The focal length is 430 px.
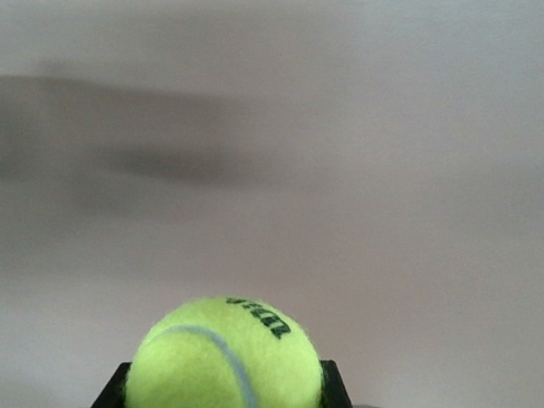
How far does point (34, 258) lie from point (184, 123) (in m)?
0.230

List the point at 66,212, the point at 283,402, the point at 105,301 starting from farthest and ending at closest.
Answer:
the point at 105,301
the point at 66,212
the point at 283,402

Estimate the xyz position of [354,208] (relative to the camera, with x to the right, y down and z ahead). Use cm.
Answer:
(7.4, 0.4, 39.0)

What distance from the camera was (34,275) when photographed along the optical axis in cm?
45.3

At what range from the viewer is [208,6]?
1.075 ft

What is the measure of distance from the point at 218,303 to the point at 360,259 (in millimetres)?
295

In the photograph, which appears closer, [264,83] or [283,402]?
[283,402]

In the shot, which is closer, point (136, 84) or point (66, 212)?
point (136, 84)

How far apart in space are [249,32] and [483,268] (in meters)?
0.296

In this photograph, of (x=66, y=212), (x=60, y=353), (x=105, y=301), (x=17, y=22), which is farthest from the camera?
(x=60, y=353)

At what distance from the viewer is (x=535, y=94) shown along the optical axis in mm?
338

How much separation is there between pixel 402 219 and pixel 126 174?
9.99 inches

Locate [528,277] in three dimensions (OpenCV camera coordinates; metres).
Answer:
(0.240, 0.069, 0.407)

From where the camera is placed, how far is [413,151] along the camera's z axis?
0.364m

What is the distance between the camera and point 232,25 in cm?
33.2

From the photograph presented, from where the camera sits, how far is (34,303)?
0.470 metres

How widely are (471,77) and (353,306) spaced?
0.235 m

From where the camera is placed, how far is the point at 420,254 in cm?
40.5

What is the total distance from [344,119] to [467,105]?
0.311 ft

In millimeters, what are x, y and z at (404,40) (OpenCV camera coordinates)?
(98, -121, 328)

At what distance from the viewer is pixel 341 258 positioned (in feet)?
1.359

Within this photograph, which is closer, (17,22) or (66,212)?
(17,22)

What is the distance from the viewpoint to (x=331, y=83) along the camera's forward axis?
345 millimetres
